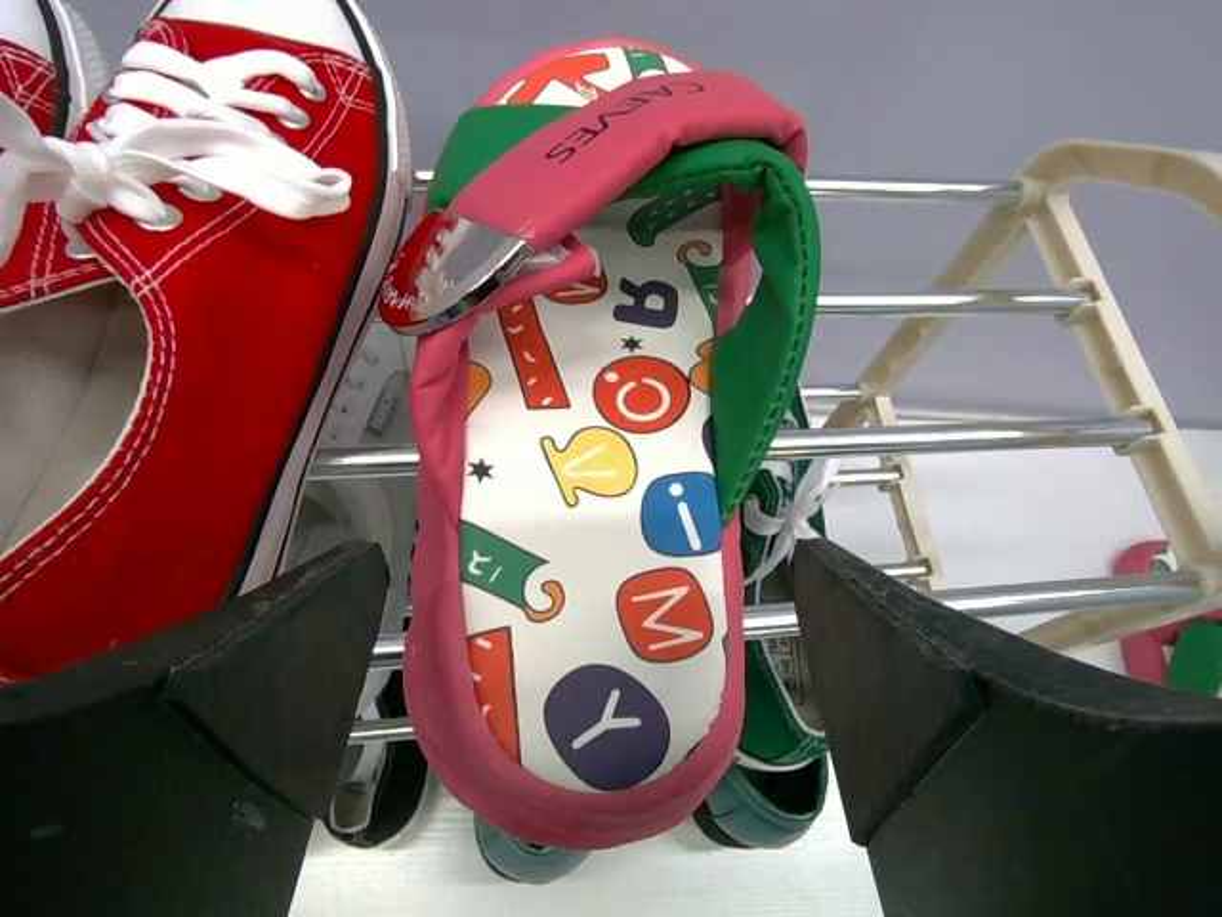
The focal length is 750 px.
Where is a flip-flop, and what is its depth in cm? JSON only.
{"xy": [587, 476], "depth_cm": 18.3}
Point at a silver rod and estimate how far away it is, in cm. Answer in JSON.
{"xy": [1110, 430], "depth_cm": 25.9}
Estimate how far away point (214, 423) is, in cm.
16.5
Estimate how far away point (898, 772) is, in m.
0.095
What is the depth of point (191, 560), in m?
0.159
